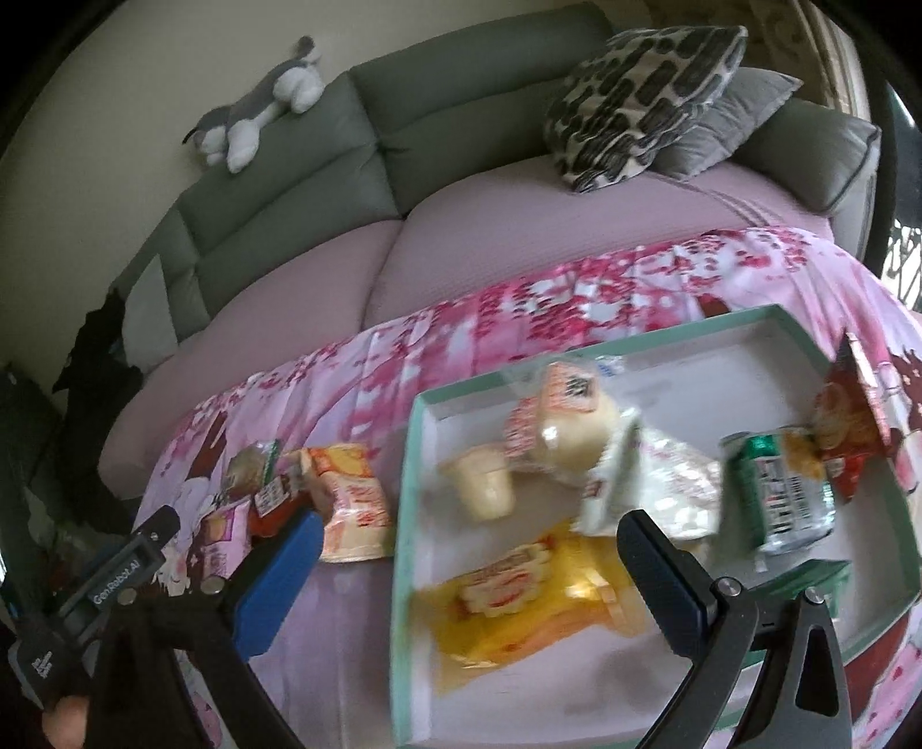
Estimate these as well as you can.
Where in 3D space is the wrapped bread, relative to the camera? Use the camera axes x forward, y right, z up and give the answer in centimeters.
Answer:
(17.3, 5.1, -0.7)
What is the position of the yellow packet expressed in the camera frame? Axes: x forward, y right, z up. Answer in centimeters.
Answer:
(12.3, 2.0, -7.5)
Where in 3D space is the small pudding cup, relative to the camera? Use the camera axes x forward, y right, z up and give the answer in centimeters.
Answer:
(18.6, 0.9, -4.1)
